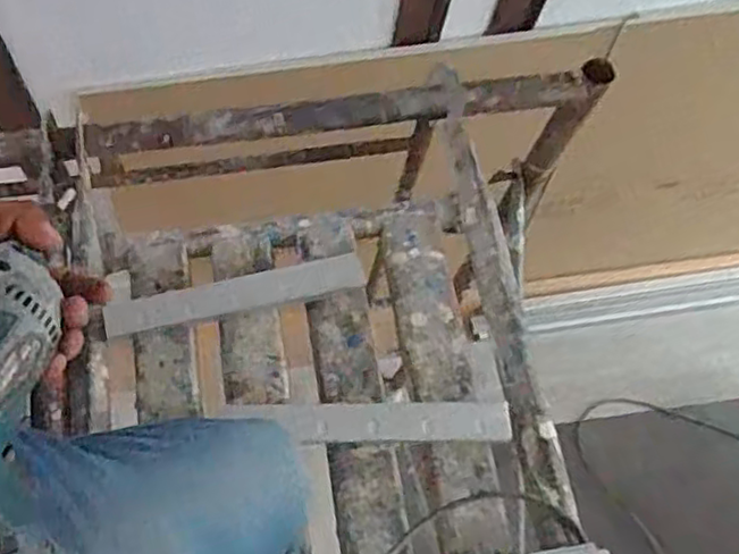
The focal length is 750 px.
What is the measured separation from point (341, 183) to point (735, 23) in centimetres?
115.5

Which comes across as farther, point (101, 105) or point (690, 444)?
point (690, 444)

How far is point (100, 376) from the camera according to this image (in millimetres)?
751

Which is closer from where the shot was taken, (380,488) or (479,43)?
(380,488)

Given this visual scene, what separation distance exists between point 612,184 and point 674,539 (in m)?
1.06

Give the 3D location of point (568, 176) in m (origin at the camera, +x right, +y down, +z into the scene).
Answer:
(0.506, -0.261, 2.085)

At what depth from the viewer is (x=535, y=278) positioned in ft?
8.00

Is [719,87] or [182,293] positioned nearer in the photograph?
[182,293]

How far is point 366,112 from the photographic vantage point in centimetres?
91.8

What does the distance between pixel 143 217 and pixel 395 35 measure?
73.1 centimetres

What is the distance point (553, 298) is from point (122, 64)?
5.237 feet

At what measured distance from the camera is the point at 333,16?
58.18 inches

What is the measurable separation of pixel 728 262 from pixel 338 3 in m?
1.71

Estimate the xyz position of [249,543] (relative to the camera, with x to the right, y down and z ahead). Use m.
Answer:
(-0.091, 0.201, 0.553)

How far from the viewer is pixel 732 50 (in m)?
1.83

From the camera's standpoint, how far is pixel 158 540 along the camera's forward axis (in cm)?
49.0

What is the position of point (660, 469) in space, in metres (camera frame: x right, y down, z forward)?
(0.862, 0.585, 2.440)

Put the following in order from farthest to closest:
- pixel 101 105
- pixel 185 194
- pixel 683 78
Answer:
pixel 683 78 > pixel 101 105 > pixel 185 194

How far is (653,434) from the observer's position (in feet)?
8.14

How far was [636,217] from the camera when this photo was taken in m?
2.27

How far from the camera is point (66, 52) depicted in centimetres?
143.1

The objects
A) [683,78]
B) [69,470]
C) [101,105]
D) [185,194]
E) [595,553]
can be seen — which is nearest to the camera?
[69,470]

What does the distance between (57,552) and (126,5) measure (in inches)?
46.15
